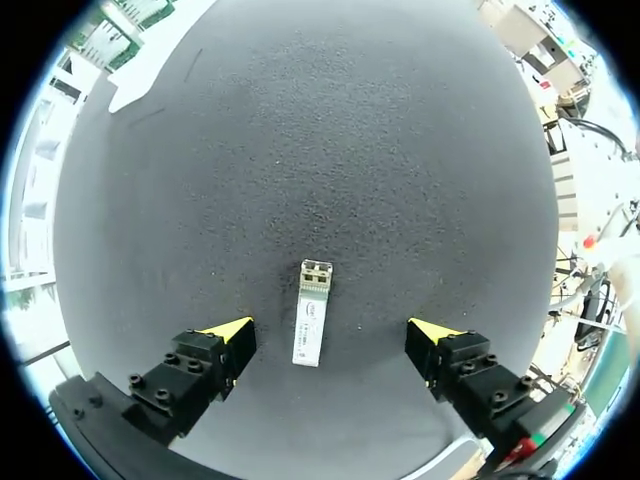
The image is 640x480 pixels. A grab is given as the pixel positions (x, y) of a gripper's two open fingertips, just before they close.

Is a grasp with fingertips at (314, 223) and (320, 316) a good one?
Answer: No

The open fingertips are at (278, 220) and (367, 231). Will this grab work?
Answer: No

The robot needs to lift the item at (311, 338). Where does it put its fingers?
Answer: [[272, 270], [361, 281]]

